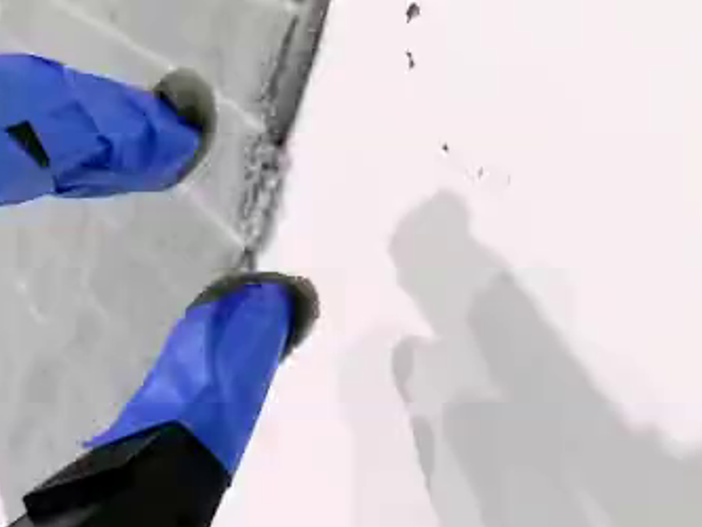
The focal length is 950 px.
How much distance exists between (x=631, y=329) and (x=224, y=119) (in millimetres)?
124

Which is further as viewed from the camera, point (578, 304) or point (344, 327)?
point (344, 327)

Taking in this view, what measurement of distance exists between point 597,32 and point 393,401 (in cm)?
6.8

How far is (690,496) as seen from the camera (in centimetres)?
11.2

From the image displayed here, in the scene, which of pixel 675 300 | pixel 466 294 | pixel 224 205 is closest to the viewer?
pixel 675 300

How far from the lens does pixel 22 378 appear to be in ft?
1.127

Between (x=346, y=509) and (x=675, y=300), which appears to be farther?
(x=346, y=509)

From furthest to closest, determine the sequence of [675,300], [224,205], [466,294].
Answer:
1. [224,205]
2. [466,294]
3. [675,300]

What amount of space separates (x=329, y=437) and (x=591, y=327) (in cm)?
6.4

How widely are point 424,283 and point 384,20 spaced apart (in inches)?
2.02

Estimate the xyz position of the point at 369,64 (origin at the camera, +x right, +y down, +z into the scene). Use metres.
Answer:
(0.004, -0.037, 0.175)

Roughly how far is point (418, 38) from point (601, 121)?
47mm

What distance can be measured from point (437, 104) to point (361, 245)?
0.030 meters

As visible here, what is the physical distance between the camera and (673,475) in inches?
4.48

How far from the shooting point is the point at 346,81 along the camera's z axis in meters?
0.180

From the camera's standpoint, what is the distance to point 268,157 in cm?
19.8

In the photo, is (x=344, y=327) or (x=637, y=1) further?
(x=344, y=327)

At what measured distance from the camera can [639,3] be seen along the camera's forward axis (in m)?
0.122

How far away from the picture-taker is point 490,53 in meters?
0.146

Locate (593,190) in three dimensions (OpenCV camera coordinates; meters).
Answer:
(0.032, -0.010, 0.127)

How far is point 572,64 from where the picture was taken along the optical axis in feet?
0.430

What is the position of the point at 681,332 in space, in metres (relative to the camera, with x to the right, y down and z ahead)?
(0.039, 0.008, 0.114)

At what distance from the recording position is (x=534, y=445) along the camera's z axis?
0.433 feet
